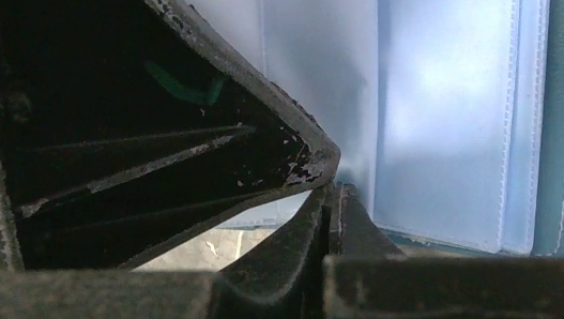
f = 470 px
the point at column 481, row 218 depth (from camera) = 12.5 cm
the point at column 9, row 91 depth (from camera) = 7.6 cm
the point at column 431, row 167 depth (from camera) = 13.1 cm
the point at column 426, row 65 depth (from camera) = 12.7 cm
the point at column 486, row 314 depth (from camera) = 3.0 cm
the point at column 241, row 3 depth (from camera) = 12.0 cm
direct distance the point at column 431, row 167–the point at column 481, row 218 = 2.0 cm
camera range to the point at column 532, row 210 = 11.8 cm
